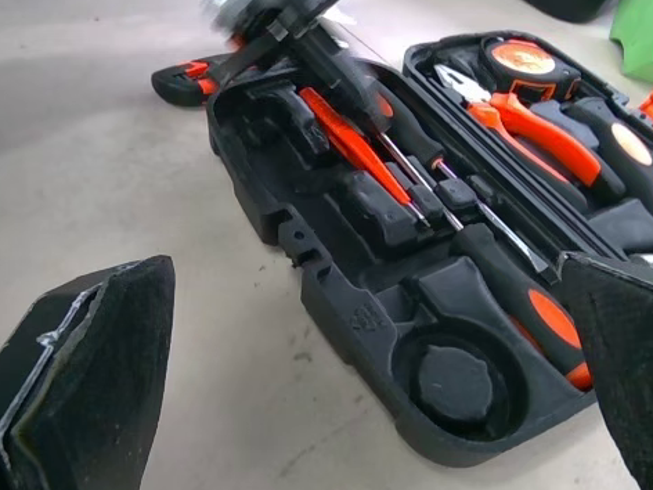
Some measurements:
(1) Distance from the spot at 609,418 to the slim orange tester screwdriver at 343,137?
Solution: 9.5 in
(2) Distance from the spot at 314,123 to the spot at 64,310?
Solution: 10.4 in
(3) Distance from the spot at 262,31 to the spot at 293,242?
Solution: 5.0 in
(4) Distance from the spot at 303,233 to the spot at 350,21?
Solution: 10.0 in
